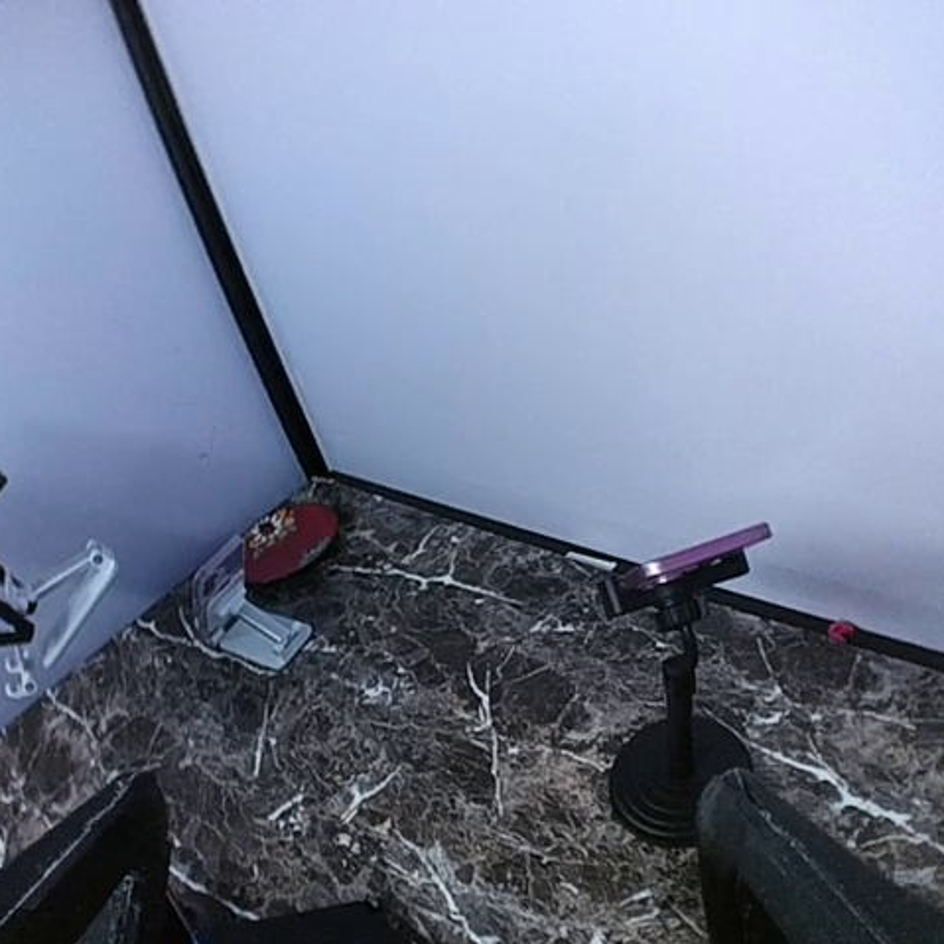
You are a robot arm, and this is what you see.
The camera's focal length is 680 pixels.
For someone being photographed and looking back at this camera, is the purple phone at (x=653, y=572) on their right or left?

Left

Is more or less of the phone stand at (x=671, y=759) found on the photo's right half than on its left half?

More

